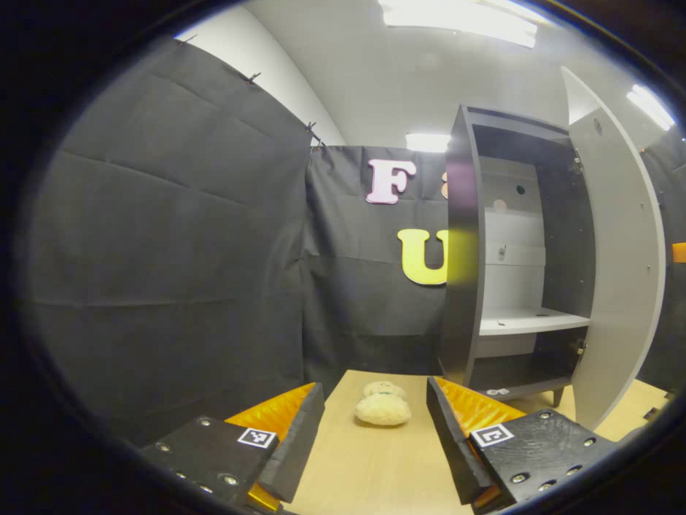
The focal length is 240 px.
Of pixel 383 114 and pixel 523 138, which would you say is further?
pixel 383 114

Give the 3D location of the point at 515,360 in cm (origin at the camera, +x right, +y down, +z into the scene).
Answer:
(61.6, 42.6, 59.6)

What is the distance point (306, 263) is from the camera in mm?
1228

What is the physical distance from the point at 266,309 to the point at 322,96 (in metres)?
2.884

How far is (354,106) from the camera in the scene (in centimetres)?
246.8

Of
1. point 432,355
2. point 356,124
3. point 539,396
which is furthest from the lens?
point 356,124

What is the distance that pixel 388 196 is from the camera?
133.3 centimetres

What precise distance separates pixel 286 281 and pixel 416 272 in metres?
0.669

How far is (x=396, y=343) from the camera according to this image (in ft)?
3.652

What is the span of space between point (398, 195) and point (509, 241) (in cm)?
77.7

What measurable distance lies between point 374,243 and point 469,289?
0.762 m

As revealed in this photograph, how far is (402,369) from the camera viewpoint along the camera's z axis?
1.098m

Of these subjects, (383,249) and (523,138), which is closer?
(523,138)

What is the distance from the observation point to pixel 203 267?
71.3 cm

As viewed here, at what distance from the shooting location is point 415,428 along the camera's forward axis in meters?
0.475

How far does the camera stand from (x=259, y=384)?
879 millimetres

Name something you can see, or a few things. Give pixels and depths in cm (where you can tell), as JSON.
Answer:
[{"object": "table", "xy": [369, 476]}, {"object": "cabinet", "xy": [485, 250]}, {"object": "cream plush toy", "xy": [383, 406], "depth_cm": 51.0}]

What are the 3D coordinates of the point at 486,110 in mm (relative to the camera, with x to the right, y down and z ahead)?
(382, -477, 436)
